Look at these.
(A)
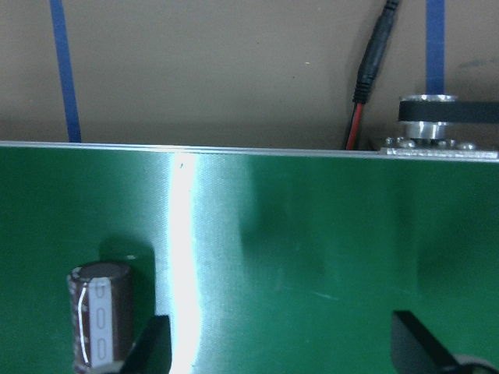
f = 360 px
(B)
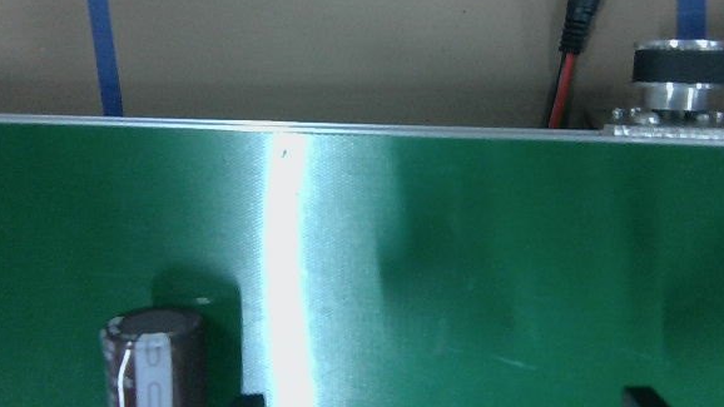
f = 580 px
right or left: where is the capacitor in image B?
Left.
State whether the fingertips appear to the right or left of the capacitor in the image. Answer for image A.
Right.
